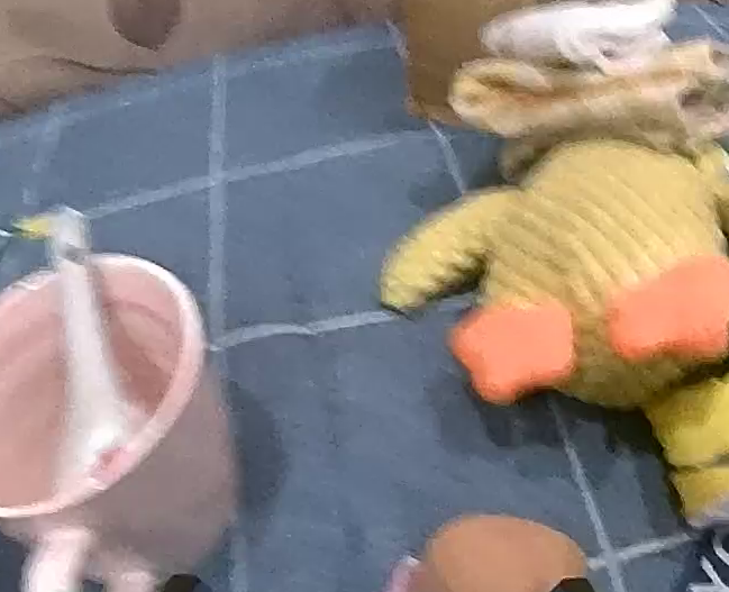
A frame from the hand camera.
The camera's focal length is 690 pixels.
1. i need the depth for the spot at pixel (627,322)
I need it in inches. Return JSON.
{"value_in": 7.3}
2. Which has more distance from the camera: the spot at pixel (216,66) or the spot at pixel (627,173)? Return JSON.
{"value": "spot at pixel (216,66)"}
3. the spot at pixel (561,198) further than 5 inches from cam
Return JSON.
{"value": true}
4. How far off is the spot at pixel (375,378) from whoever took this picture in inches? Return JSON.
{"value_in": 10.5}
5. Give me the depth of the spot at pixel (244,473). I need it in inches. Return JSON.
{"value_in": 9.6}
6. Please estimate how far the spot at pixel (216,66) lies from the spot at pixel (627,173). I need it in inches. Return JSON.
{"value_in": 13.3}
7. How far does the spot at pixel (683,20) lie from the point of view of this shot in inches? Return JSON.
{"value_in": 18.3}
